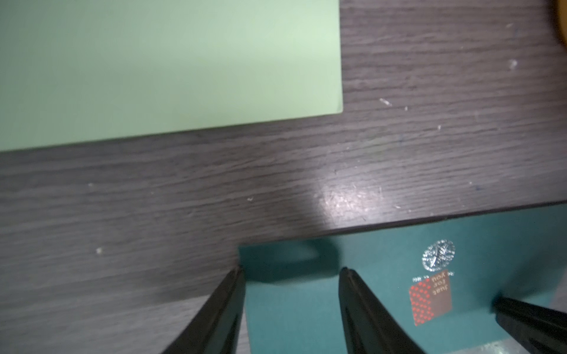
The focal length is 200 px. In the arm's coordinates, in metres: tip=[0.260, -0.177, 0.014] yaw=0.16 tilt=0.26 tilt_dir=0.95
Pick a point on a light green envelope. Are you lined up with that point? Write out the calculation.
Light green envelope: at (111, 68)
Spot straight below the gripper: (286, 277)
Gap right in the image ≈ -0.056 m
Gap up in the image ≈ 0.088 m
Image right, in the arm's axes = (cos(yaw), sin(yaw)) = (cos(0.16), sin(0.16)) = (0.987, 0.159)
Image up, in the arm's axes = (-sin(yaw), cos(yaw)) = (-0.159, 0.987)
Move = gap right × image right + gap up × image up = -0.056 × (0.987, 0.159) + 0.088 × (-0.159, 0.987) = (-0.069, 0.078) m
Target = tip + move = (0.260, -0.177) + (-0.069, 0.078) = (0.191, -0.099) m
Length of the move = √((-0.069)² + 0.078²) = 0.104 m
Lined up (within 0.02 m)? 0.104 ≥ 0.02, so no
